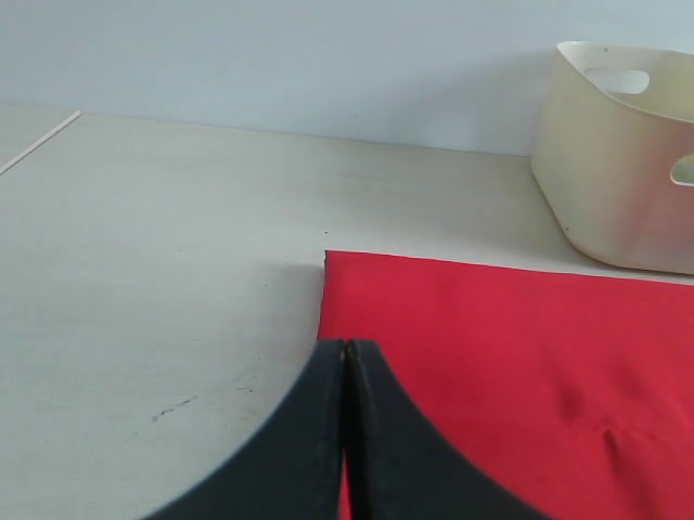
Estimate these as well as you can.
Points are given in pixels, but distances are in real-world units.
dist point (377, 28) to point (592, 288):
36 centimetres
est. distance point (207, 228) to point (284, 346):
17 centimetres
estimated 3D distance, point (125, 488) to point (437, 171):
46 centimetres
